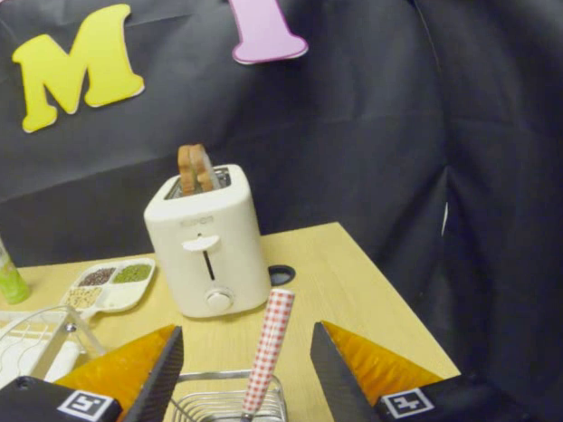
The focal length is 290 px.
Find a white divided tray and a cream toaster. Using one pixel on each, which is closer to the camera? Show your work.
White divided tray: at (106, 296), depth ≈ 39.1 cm
Cream toaster: at (202, 224), depth ≈ 28.2 cm
Comparison: 28.2 < 39.1
Closer to the camera: cream toaster
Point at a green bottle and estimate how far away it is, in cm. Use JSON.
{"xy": [17, 296], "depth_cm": 40.1}
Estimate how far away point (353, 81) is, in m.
0.532
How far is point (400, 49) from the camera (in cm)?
48.3
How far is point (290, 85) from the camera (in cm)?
53.8
